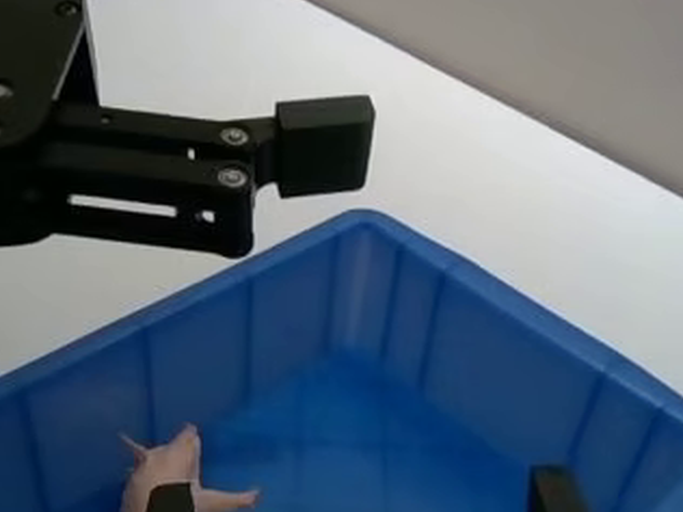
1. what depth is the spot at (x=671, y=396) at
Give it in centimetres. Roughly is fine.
Looks like 29 cm.
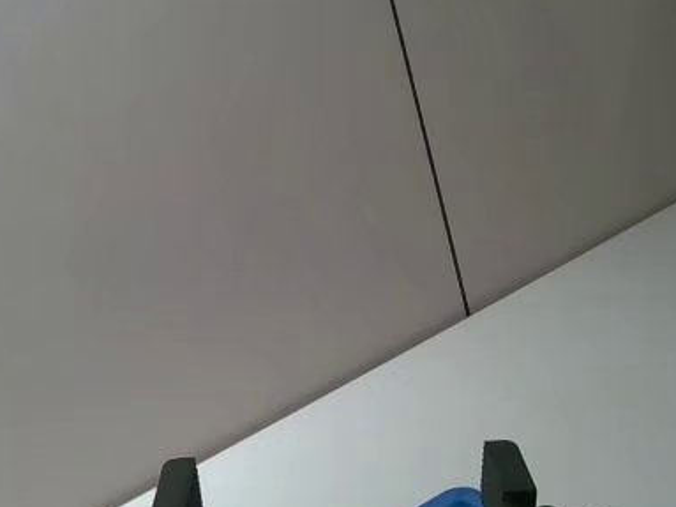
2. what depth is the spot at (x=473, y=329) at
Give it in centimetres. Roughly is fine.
Looks like 64 cm.
